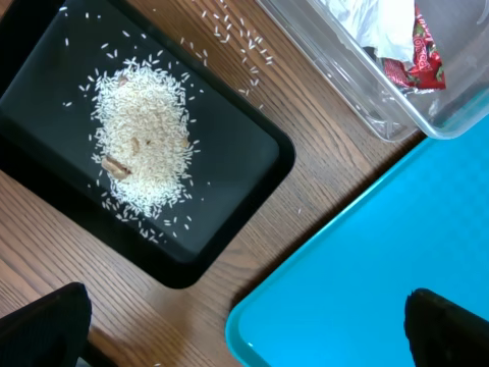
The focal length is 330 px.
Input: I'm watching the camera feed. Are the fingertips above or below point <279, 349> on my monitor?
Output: above
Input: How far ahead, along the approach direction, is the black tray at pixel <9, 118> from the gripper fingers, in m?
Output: 0.247
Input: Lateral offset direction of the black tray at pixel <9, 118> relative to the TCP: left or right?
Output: left
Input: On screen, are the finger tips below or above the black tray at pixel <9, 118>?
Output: below
